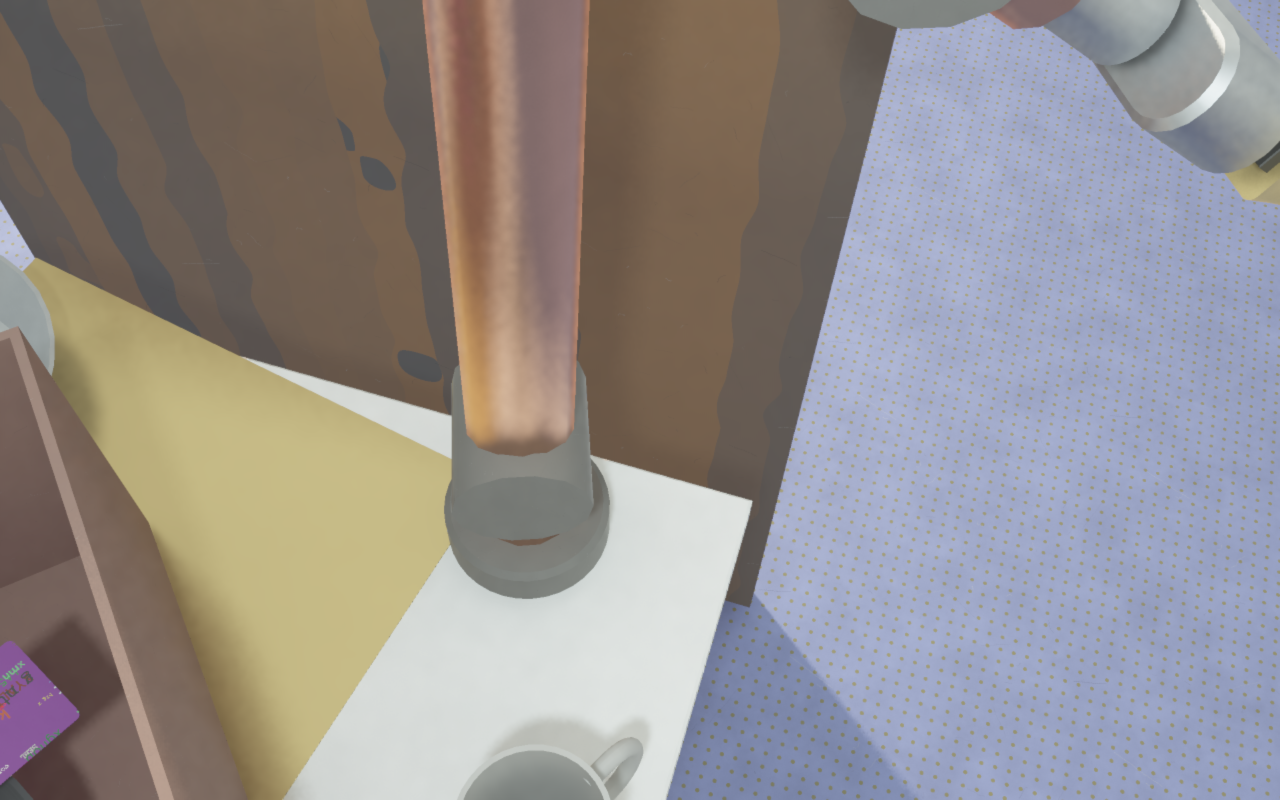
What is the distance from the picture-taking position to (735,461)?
50.63 inches

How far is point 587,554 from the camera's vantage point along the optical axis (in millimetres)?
796

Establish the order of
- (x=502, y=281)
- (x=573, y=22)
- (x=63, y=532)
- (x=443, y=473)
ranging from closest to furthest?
(x=573, y=22)
(x=502, y=281)
(x=63, y=532)
(x=443, y=473)

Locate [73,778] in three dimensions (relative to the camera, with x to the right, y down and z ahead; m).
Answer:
(-0.323, 0.216, 0.746)

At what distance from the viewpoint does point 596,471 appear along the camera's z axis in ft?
2.702

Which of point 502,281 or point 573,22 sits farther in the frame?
point 502,281

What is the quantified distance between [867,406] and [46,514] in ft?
3.776

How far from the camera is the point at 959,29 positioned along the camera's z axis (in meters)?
2.092

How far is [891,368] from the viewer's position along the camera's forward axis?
5.744ft

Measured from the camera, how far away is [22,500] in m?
0.748

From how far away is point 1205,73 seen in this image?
47.5cm

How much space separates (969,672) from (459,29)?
4.110ft

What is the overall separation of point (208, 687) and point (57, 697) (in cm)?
13.5

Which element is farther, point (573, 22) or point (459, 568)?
point (459, 568)

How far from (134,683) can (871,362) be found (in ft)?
4.335

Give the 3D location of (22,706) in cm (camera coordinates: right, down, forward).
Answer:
(-30.4, 15.1, 64.5)

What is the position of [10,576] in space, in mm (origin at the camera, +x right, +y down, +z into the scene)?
(-385, 108, 801)

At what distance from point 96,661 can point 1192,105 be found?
66.3 cm

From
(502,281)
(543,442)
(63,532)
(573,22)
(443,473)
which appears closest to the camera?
(573,22)

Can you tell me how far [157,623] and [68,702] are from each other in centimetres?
5.8

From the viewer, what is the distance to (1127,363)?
1765 millimetres

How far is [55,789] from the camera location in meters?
0.743
